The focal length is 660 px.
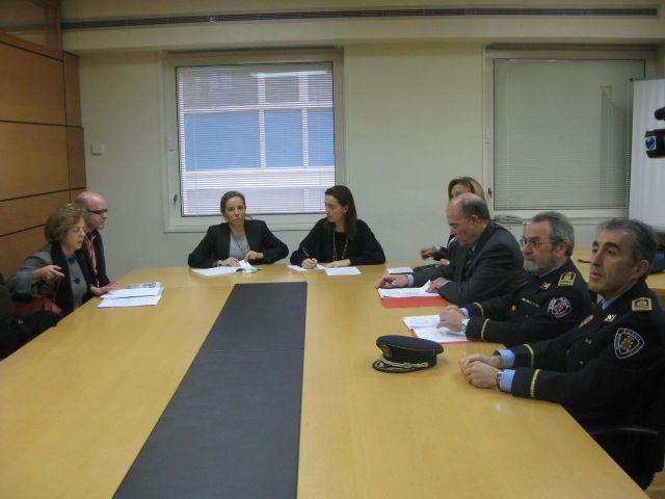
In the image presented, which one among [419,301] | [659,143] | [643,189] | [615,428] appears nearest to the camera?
[615,428]

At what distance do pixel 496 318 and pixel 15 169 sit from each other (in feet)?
12.2

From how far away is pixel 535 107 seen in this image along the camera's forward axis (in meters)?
6.05

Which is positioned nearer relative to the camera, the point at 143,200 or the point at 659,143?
the point at 659,143

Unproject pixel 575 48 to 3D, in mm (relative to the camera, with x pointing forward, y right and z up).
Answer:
(6016, 2224, 1843)

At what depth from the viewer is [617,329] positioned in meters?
2.01

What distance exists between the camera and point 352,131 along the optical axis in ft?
19.2

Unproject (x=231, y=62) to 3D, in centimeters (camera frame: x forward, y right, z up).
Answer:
(602, -93, 171)

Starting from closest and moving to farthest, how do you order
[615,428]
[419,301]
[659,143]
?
[615,428], [419,301], [659,143]

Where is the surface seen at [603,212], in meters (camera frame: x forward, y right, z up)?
(6.21, 2.56, 0.35)

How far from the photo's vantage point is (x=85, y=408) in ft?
6.66

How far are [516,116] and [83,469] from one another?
5.30 metres

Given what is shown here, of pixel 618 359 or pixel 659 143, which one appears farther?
pixel 659 143

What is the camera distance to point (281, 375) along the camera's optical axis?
7.48 ft

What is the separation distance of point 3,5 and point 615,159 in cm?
536

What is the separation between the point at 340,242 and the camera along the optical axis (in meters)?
4.82

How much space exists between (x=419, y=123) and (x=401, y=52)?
25.1 inches

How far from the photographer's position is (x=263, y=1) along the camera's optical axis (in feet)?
18.3

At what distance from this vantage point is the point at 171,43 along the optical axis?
566 centimetres

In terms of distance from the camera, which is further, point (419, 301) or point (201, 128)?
point (201, 128)

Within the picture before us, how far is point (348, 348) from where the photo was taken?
2.57 m

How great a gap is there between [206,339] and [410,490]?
1.50m

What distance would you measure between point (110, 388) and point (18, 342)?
102cm
